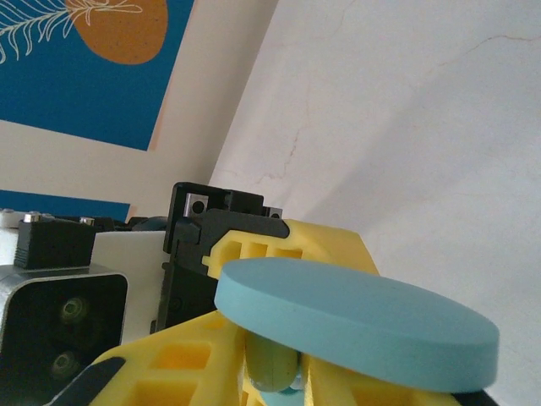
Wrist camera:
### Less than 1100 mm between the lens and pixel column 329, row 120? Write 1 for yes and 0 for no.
1

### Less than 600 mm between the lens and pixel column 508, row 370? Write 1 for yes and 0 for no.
1

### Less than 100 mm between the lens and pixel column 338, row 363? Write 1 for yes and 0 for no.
1

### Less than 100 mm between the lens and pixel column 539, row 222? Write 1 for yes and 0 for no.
0

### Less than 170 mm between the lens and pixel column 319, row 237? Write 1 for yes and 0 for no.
1

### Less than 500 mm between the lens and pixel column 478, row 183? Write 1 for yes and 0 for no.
1

